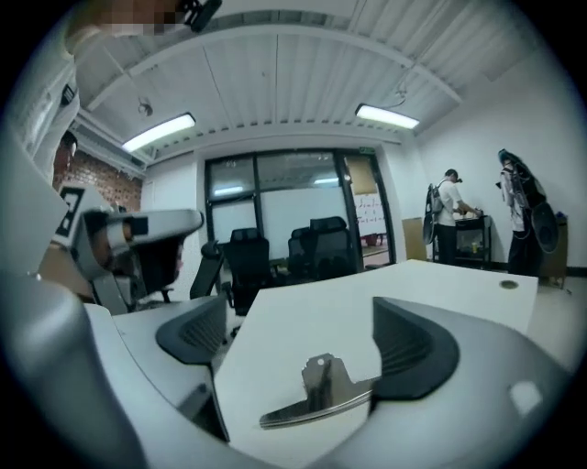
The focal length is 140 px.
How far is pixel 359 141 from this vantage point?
229.8cm

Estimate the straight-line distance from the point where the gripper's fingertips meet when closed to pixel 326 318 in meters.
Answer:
0.299

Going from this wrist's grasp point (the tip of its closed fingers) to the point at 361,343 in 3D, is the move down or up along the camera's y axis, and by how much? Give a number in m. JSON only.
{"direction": "down", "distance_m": 0.171}

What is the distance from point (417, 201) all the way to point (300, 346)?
3.336 meters

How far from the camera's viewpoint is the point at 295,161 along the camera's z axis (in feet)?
8.047

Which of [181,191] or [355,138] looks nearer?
[181,191]

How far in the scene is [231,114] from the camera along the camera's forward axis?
1.612 metres

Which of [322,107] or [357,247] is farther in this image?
[357,247]

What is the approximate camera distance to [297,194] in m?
2.423

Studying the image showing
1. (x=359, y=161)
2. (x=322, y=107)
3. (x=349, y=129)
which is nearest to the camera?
(x=322, y=107)

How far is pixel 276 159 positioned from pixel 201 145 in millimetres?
1378

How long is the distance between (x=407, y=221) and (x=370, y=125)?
6.633 ft

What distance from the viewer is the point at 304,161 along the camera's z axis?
2471mm

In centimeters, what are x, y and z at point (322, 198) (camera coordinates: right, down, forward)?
(51.7, -61.1, 246.8)

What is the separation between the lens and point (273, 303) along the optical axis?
44.7cm

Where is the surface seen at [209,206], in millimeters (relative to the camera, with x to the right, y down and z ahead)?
(-1520, -449, 2235)

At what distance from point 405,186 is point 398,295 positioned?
291.9cm

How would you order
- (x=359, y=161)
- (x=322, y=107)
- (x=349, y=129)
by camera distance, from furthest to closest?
(x=359, y=161)
(x=349, y=129)
(x=322, y=107)

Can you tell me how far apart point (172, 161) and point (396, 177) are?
168.86 inches

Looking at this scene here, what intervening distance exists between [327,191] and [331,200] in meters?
0.170

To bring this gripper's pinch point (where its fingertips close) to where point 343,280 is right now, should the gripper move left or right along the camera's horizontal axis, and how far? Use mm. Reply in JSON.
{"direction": "right", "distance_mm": 225}

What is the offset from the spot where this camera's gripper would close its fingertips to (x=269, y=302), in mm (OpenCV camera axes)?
(-82, 200, 347)

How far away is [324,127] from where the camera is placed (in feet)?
6.836

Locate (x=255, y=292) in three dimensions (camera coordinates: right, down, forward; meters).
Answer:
(-0.417, 0.658, 1.381)

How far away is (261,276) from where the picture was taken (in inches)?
57.13

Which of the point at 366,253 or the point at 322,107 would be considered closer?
the point at 322,107

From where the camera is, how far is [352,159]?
2514 millimetres
